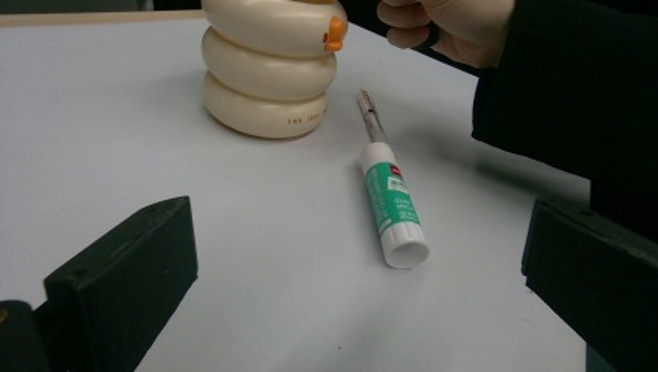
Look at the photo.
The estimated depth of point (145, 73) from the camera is 301 mm.
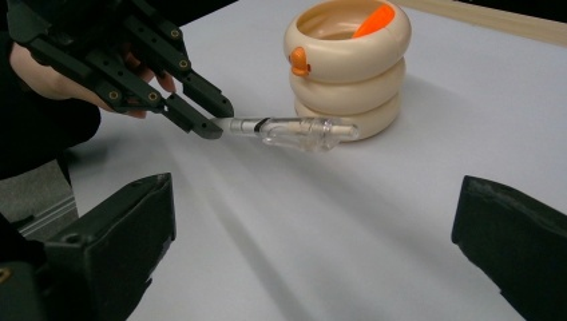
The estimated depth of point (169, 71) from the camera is 199 mm.
